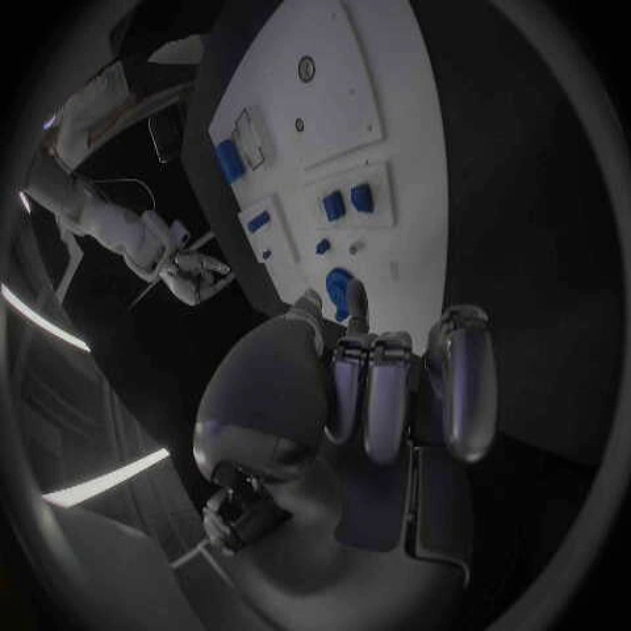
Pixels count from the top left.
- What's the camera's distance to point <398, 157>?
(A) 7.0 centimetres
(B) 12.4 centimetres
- B
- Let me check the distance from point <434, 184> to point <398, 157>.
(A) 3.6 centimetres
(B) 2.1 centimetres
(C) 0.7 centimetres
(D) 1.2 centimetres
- A
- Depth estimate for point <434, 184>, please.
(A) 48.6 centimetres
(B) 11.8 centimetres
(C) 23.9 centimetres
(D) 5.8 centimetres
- B
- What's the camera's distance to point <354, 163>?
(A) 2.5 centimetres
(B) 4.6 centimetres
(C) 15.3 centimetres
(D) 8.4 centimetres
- C
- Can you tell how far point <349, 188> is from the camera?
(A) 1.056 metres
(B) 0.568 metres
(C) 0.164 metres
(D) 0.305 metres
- C
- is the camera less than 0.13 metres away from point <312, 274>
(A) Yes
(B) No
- B
